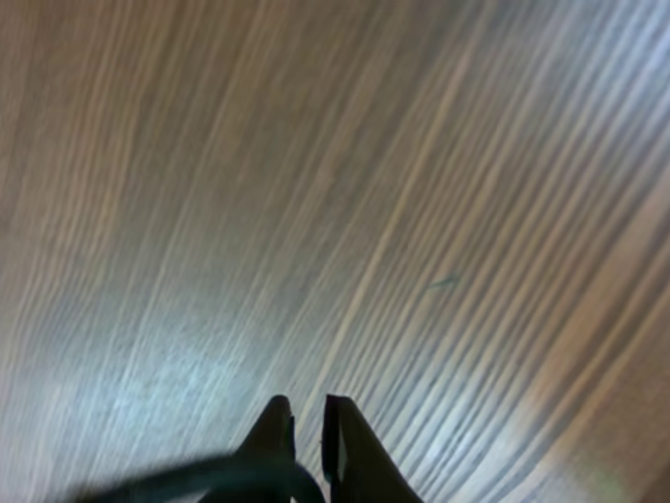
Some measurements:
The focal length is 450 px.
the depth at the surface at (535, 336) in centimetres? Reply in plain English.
That's 23.5 centimetres.
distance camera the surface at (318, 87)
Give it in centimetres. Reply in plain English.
19.5 centimetres, roughly.
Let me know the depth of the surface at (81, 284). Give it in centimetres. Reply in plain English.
The camera is 21.6 centimetres from the surface at (81, 284).
